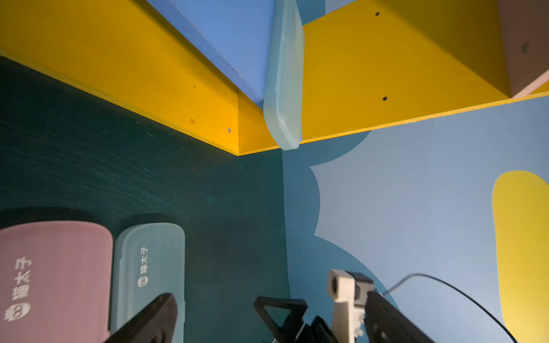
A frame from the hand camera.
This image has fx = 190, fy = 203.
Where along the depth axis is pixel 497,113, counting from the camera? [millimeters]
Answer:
Roughly 456 mm from the viewpoint.
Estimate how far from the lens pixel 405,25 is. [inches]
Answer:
Looks like 10.9 in.
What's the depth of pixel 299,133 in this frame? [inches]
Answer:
Maybe 10.3 in.
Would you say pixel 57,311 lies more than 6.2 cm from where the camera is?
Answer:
Yes
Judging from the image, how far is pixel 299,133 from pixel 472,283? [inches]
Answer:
That's roughly 22.5 in.
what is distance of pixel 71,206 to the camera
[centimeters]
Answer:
Around 17.4 cm.
